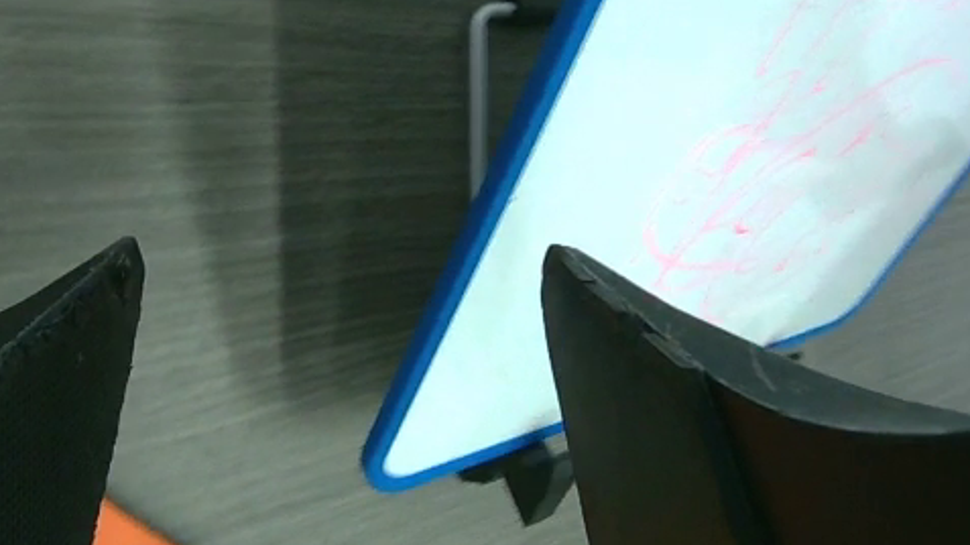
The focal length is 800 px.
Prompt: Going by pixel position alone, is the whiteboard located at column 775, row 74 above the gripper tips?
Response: yes

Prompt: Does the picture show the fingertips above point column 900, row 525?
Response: yes

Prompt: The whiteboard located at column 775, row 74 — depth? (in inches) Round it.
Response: 8 inches

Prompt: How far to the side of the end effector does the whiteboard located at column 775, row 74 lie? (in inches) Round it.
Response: right: 4 inches

